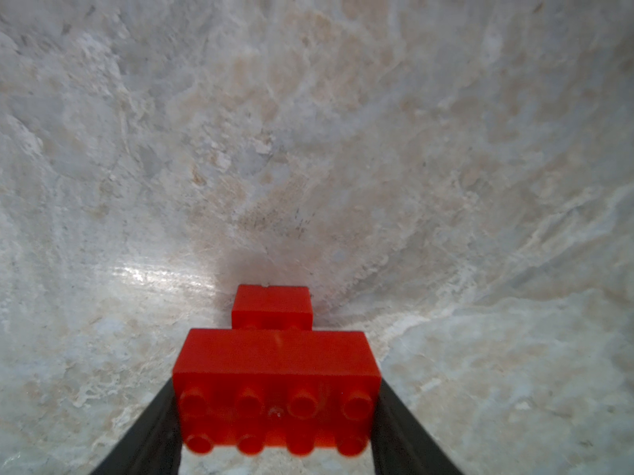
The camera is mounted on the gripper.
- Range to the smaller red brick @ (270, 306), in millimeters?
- 105mm
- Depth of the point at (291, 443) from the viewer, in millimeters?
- 86mm
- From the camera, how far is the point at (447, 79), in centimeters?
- 10.3cm
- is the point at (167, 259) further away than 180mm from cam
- No
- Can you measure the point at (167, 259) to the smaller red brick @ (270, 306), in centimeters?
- 4.9cm
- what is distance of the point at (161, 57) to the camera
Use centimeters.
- 8.7cm
